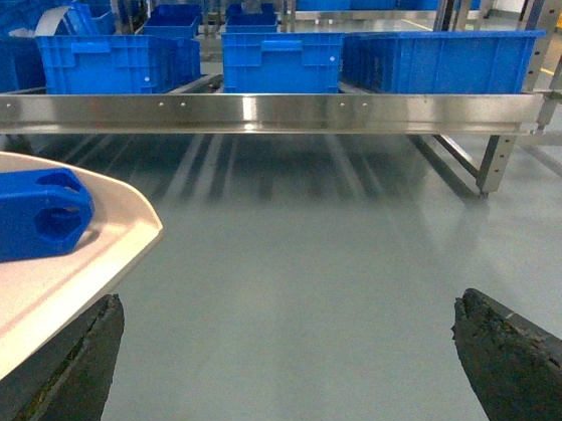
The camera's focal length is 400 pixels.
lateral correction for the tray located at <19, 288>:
left
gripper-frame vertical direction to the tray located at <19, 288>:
down
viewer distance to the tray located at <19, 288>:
23.6 centimetres
